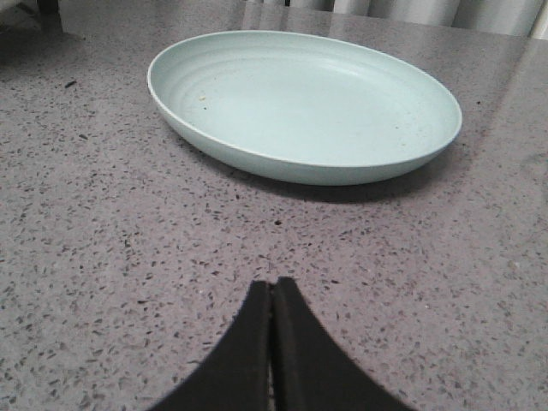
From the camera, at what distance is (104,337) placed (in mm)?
148

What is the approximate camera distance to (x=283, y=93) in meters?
0.32

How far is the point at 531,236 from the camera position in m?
0.22

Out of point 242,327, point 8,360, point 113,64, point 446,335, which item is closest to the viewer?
point 242,327

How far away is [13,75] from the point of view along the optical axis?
294 mm

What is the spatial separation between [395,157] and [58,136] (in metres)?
0.20

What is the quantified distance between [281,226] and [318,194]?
3.5cm

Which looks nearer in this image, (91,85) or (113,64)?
(91,85)

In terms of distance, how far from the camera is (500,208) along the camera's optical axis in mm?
240

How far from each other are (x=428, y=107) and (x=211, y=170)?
16.8cm

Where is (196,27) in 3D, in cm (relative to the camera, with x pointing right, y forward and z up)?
(-8.2, 42.8, 17.1)

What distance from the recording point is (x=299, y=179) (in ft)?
0.71

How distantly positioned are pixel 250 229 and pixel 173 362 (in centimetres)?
7.4

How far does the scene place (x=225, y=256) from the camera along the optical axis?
0.18m

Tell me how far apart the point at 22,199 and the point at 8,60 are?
0.566 feet

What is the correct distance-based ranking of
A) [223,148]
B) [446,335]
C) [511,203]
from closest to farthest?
[446,335]
[223,148]
[511,203]

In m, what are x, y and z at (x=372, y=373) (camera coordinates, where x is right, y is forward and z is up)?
(0.034, 0.149, -0.063)

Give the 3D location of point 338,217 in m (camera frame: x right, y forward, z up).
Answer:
(0.032, 0.216, -0.011)

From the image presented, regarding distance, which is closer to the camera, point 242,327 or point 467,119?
point 242,327

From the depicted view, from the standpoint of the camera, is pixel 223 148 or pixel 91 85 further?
pixel 91 85

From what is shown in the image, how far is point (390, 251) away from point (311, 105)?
0.471 ft

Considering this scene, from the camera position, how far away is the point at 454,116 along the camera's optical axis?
0.879 ft

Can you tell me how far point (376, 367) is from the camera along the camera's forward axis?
151mm
